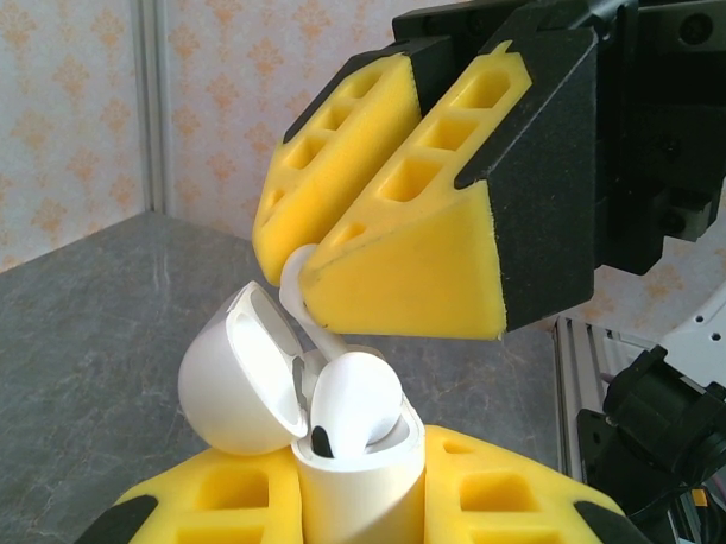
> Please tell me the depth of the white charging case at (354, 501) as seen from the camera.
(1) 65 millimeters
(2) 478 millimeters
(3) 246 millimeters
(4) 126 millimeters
(1) 65 millimeters
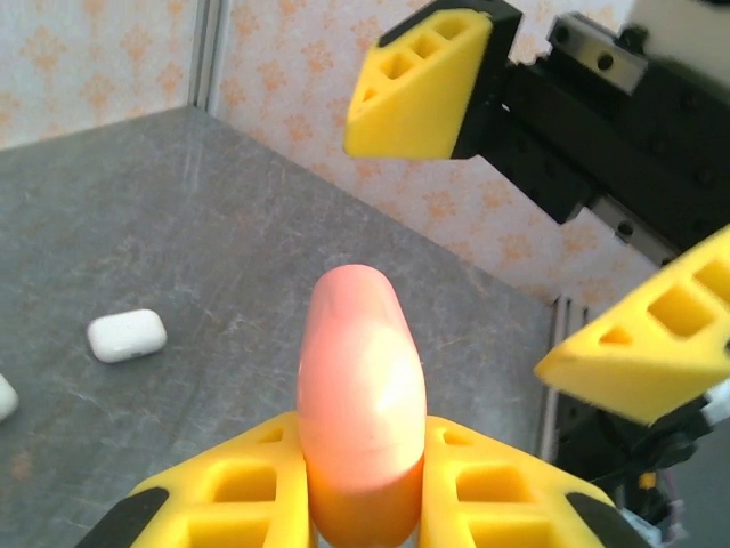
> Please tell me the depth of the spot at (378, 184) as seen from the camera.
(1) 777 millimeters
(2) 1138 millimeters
(1) 777 millimeters
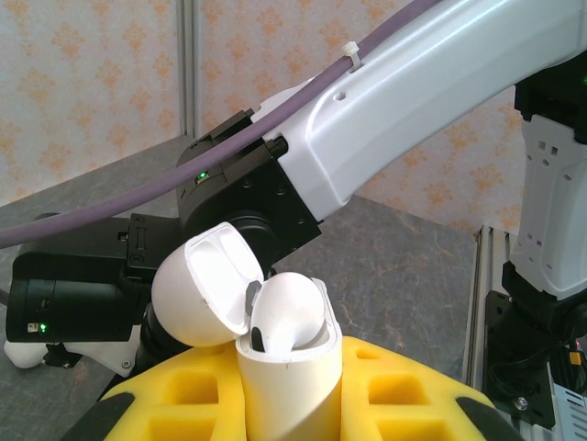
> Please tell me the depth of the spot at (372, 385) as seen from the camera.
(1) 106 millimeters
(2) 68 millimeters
(2) 68 millimeters
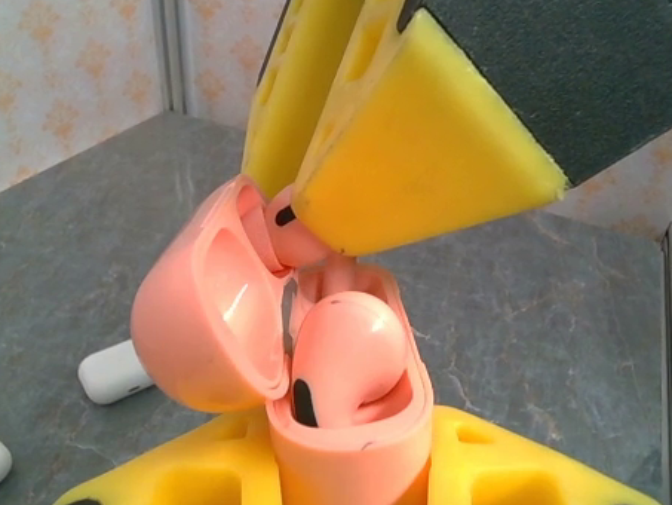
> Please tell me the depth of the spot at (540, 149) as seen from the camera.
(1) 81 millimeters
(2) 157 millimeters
(1) 81 millimeters
